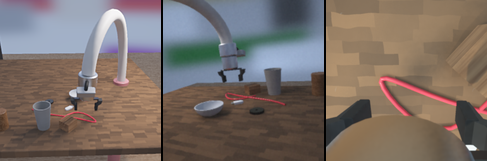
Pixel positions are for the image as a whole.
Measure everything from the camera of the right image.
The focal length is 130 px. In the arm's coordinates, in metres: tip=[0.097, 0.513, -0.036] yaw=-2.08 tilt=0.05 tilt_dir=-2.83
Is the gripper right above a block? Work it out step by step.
Block: at (486, 58)
Where the gripper would land: (415, 84)
Offset right in the image ~ 0.066 m
Offset up in the image ~ 0.039 m
Image right, in the arm's axes = (cos(yaw), sin(yaw)) = (cos(-2.08), sin(-2.08)) = (-0.487, -0.873)
Image up, in the arm's axes = (-sin(yaw), cos(yaw)) = (0.873, -0.487)
Move = offset right * image right + offset up * image up = 0.066 * (-0.487, -0.873) + 0.039 * (0.873, -0.487) = (0.002, -0.077) m
Goal = tip + move = (0.097, 0.513) + (0.002, -0.077) = (0.099, 0.436) m
Distance to move = sqrt(0.002**2 + (-0.077)**2) = 0.077 m
Lined up (within 0.02 m)? 0.077 >= 0.02, so no
